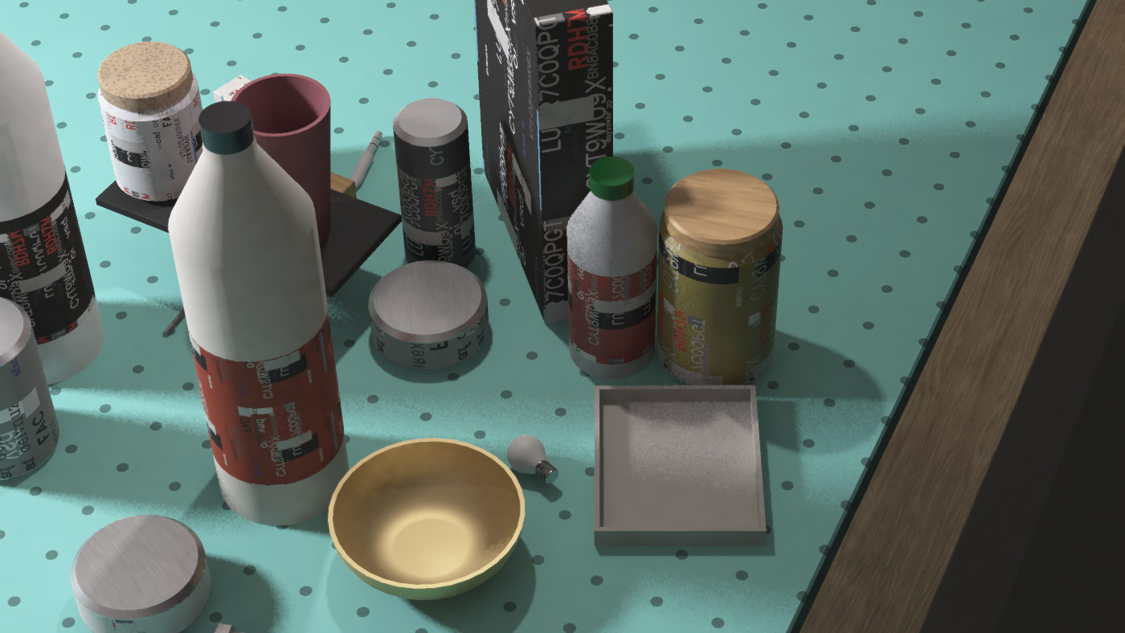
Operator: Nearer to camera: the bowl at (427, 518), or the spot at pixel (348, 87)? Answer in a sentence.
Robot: Depth-wise, of the bowl at (427, 518) and the spot at pixel (348, 87), the nearer is the bowl at (427, 518).
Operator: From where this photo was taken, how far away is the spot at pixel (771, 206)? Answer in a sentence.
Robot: The camera is separated from the spot at pixel (771, 206) by 1.40 m.
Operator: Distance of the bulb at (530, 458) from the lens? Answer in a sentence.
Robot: The bulb at (530, 458) lies at roughly 1.40 m from the camera.
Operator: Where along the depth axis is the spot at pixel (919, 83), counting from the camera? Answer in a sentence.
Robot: The camera sees the spot at pixel (919, 83) at a depth of 1.72 m.
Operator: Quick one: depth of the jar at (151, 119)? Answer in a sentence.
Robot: In camera coordinates, the jar at (151, 119) has a depth of 1.47 m.
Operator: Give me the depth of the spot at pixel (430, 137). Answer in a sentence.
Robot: The photo places the spot at pixel (430, 137) at a depth of 1.47 m.
